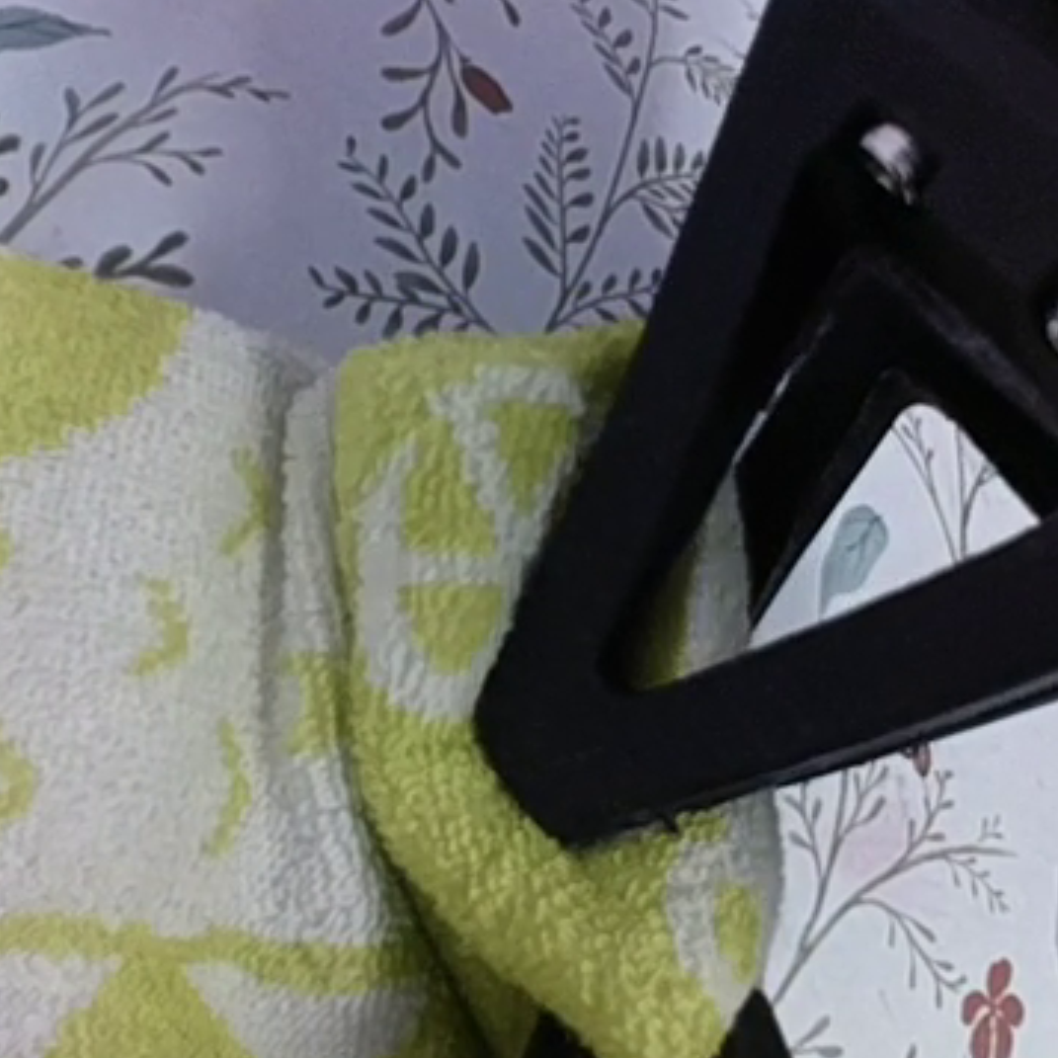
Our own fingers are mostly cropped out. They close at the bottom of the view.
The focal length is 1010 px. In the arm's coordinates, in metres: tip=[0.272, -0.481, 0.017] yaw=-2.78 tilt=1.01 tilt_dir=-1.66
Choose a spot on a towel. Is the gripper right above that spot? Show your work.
Towel: pixel (143, 917)
Spot straight below the gripper: (561, 1019)
Gap right in the picture ≈ -0.051 m
Gap up in the picture ≈ 0.009 m
Picture right, in the arm's axes = (cos(yaw), sin(yaw)) = (cos(-2.78), sin(-2.78)) = (-0.935, -0.354)
Picture up, in the arm's axes = (-sin(yaw), cos(yaw)) = (0.354, -0.935)
Move = gap right × picture right + gap up × picture up = -0.051 × (-0.935, -0.354) + 0.009 × (0.354, -0.935) = (0.051, 0.010) m
New position = tip + move = (0.272, -0.481) + (0.051, 0.010) = (0.323, -0.471) m
Distance to move = √(0.051² + 0.010²) = 0.052 m
Lined up (within 0.02 m)? 0.052 ≥ 0.02, so no
